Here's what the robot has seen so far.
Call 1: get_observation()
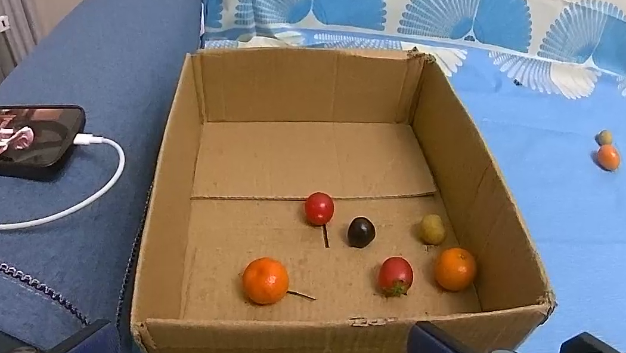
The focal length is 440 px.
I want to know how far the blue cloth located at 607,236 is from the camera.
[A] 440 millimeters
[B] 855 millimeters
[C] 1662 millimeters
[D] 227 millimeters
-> A
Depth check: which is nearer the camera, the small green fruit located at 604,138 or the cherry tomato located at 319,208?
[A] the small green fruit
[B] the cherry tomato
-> B
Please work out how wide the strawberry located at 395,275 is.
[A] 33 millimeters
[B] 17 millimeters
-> A
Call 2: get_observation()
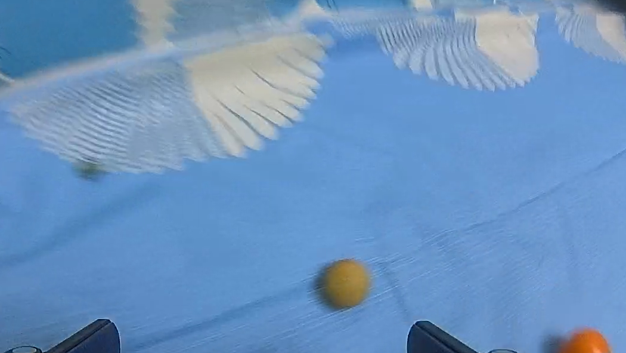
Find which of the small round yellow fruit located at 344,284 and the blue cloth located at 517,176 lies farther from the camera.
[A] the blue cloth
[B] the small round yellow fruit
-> A
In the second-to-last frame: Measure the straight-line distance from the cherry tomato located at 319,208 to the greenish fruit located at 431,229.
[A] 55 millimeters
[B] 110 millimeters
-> B
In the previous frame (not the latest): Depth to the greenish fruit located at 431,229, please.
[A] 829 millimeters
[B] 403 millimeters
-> B
